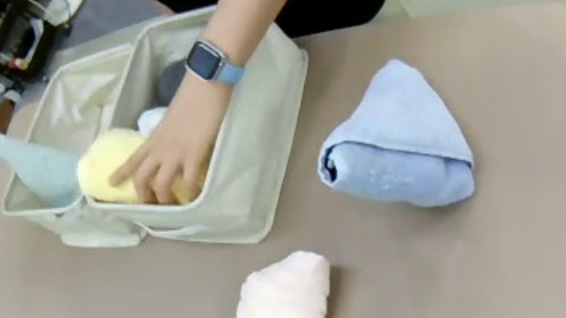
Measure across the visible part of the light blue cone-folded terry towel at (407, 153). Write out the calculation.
Physical size ≈ 14.0 cm
Edges: (354, 113), (465, 197)
Size in pixels = √((465 - 354)² + (197 - 113)²) = 139 px
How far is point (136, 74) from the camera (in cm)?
79.1
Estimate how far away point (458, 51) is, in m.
0.65
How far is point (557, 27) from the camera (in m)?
0.59
